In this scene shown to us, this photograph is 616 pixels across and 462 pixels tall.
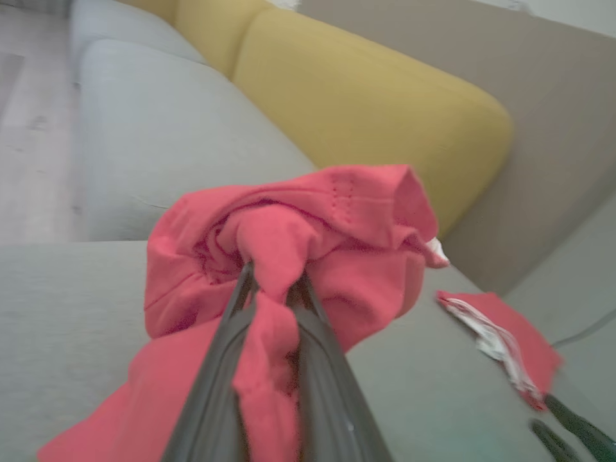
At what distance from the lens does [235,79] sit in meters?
1.45

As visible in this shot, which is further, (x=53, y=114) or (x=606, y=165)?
(x=53, y=114)

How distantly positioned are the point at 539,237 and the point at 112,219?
95.8 centimetres

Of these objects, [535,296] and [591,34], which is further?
[535,296]

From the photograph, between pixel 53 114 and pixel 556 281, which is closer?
pixel 556 281

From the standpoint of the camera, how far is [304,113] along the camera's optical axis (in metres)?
1.04

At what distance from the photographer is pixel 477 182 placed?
2.788 ft

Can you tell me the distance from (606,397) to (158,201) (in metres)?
1.26

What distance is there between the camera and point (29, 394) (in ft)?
0.59

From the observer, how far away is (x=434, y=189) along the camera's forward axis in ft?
2.56

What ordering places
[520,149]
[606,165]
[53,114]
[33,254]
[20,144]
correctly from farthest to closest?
1. [53,114]
2. [20,144]
3. [520,149]
4. [606,165]
5. [33,254]

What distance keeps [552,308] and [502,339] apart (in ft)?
2.38

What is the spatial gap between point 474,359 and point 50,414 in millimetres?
477

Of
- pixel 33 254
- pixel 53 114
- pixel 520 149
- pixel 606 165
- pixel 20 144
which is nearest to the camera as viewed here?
pixel 33 254

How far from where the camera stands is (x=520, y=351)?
1.539ft

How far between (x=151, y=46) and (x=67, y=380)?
1408 millimetres

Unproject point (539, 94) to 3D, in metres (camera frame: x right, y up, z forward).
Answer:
(0.568, 0.336, 0.829)

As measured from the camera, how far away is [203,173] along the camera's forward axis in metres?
0.58

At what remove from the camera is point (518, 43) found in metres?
0.87

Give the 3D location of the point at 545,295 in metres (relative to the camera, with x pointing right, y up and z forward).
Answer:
(0.730, -0.201, 1.024)

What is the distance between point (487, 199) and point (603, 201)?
27.8 centimetres

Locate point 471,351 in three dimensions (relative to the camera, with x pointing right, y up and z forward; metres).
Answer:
(0.226, -0.168, 0.451)

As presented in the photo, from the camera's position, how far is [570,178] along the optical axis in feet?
2.56
